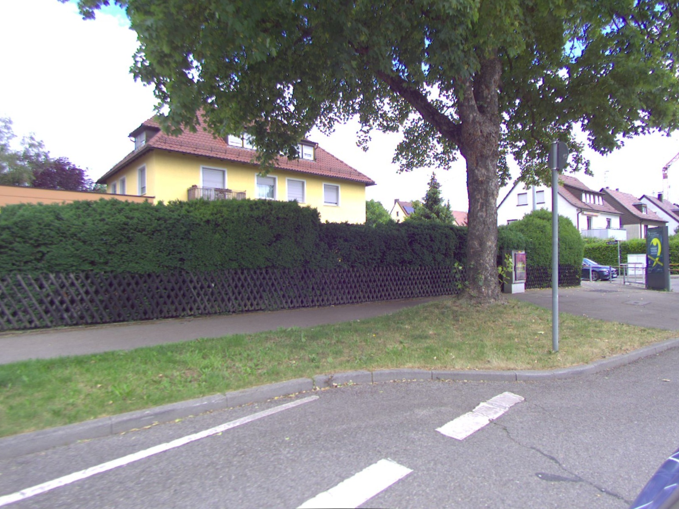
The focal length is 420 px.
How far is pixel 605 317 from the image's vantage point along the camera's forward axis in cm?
913

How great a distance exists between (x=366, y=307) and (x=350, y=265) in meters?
1.48

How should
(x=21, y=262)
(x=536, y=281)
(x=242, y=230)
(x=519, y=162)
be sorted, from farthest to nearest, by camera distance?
(x=536, y=281) → (x=519, y=162) → (x=242, y=230) → (x=21, y=262)

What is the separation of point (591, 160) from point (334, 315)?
9.15 metres

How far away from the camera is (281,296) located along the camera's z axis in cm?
1000

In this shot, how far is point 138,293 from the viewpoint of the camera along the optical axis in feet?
26.1

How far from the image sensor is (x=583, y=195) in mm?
43775

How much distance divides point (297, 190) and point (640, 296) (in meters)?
19.3

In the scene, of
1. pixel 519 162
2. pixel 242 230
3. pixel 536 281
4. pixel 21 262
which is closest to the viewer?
pixel 21 262

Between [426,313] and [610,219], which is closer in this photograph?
[426,313]

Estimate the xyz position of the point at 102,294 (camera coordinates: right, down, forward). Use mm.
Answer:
(-4529, 741, 8139)

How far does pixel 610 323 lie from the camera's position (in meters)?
8.32

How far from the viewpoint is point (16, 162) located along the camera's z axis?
28.7 m

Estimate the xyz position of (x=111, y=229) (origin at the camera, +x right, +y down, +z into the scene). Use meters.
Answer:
(-4.13, -0.44, 7.67)

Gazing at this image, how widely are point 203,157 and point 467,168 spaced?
17.3m

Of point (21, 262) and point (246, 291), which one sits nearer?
point (21, 262)

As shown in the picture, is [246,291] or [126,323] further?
[246,291]

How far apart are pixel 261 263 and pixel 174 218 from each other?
2047 mm

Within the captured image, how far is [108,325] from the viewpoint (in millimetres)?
7558

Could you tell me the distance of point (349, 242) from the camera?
10814mm

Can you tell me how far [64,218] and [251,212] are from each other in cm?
348

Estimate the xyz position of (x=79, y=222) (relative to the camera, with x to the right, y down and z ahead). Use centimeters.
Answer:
(-458, -55, 748)

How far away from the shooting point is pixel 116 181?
27028mm
